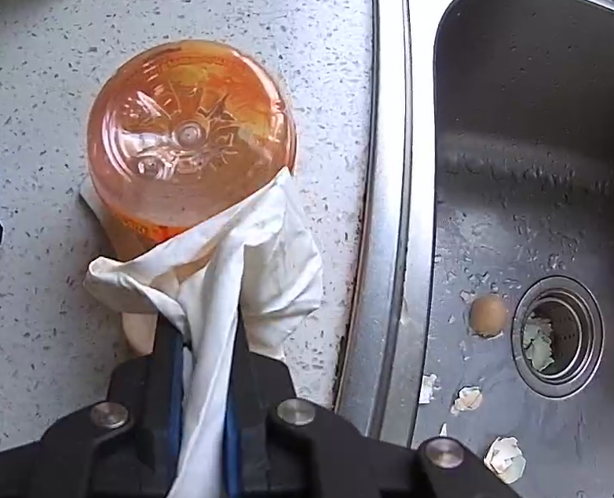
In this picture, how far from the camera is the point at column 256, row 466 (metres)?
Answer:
About 0.070 m
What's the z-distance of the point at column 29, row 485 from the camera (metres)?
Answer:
About 0.054 m
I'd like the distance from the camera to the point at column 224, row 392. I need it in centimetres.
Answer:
About 8.6 cm
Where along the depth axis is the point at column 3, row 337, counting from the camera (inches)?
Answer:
About 6.2 in
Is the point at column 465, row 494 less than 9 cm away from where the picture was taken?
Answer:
Yes
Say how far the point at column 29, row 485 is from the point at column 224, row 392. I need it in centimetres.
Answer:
About 4.0 cm
